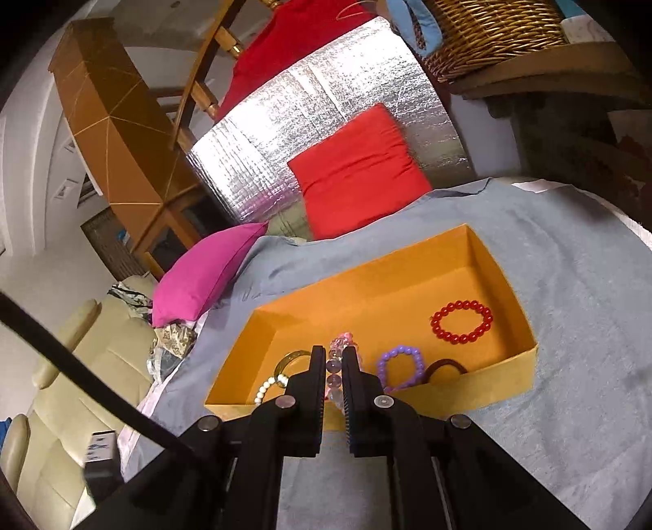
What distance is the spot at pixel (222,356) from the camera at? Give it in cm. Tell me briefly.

Estimated at 49.1 cm.

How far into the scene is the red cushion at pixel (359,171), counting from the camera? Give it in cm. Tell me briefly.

69.9 cm or so.

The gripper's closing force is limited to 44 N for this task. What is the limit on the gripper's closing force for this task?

The gripper's closing force is limited to 44 N.

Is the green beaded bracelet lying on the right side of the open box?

The beaded bracelet on the right side of the box is red, not green.

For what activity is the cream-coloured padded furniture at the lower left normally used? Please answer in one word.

Sitting

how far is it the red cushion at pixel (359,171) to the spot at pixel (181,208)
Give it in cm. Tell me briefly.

Approximately 73.9 cm.

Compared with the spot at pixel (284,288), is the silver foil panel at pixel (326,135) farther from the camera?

yes

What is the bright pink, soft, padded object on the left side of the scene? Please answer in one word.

Pillow

